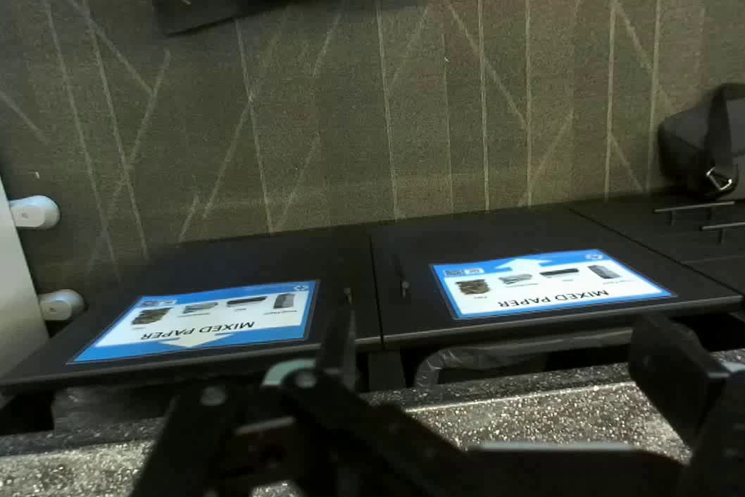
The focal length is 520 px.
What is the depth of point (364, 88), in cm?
116.5
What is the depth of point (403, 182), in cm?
123.1
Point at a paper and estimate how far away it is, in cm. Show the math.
Location: (552, 280)
Opposite edges: (443, 292), (636, 272)
Size in pixels = sqrt((636 - 443)^2 + (292 - 272)^2) = 194 px
Physical size: about 27.4 cm
Depth = focal length * physical size / size in pixels = 520 * 27.4 / 194 = 73.4 cm
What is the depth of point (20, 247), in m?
1.162
